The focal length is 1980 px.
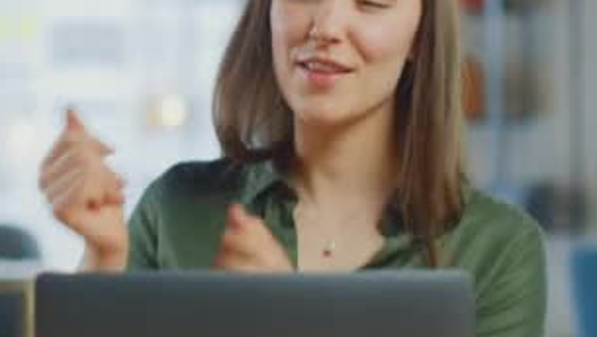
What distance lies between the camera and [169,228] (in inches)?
92.1

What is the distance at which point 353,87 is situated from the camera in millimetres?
2178

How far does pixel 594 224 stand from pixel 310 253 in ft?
16.2

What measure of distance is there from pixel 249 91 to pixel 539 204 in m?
4.82

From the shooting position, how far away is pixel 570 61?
716 cm

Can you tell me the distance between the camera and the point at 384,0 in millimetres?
2190

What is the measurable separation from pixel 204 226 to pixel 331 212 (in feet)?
0.50

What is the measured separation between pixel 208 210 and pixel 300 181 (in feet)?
0.37

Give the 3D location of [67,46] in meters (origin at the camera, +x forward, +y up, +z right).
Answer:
(7.40, 0.46, -0.86)

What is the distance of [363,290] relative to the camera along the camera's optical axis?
1543 millimetres

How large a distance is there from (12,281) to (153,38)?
1.63 meters

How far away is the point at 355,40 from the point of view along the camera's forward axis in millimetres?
2163

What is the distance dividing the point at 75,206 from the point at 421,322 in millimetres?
495

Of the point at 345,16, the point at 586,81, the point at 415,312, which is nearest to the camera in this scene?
the point at 415,312

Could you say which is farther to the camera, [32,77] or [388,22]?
[32,77]

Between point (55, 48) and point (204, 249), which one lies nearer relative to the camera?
point (204, 249)

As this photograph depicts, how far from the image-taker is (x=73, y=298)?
1530 mm

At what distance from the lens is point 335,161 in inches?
90.4

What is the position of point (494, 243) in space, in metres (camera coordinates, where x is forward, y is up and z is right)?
(2.22, -0.08, 0.22)

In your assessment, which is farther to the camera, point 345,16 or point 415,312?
point 345,16

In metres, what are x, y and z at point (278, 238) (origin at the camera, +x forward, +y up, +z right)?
(2.30, -0.08, -0.02)

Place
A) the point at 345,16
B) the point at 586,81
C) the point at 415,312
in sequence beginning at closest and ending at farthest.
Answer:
the point at 415,312 < the point at 345,16 < the point at 586,81

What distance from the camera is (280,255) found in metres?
1.81
